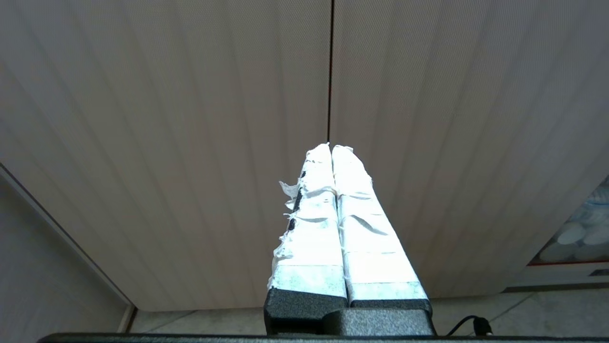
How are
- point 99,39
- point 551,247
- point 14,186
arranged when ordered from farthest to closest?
point 551,247, point 14,186, point 99,39

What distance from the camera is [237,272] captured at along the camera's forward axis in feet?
2.693

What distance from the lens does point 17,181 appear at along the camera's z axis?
56.7 cm

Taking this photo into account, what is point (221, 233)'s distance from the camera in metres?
0.701

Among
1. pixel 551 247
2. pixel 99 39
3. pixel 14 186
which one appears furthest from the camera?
pixel 551 247

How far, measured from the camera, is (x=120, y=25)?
39.6 centimetres

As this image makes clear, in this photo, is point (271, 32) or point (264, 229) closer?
point (271, 32)

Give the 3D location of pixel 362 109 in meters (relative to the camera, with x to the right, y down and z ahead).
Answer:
(0.091, -0.106, 0.495)

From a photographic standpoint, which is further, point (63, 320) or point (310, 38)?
point (63, 320)

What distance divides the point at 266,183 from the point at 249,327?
541 mm

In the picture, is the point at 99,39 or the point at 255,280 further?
the point at 255,280

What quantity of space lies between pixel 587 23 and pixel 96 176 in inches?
31.97

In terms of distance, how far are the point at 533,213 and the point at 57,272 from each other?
1067 mm

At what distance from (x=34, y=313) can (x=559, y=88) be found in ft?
3.401

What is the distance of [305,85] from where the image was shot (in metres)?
0.462

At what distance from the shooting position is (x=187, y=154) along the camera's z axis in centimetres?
54.3

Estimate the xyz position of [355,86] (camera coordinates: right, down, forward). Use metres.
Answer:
(0.076, -0.135, 0.468)

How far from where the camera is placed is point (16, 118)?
18.93 inches

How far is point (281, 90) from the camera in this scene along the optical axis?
1.531ft

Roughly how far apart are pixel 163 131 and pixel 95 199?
0.242 meters

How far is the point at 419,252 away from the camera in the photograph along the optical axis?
0.784 m

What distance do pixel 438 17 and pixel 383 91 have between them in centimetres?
11.9

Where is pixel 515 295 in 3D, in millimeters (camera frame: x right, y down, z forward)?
(673, 381, 979)
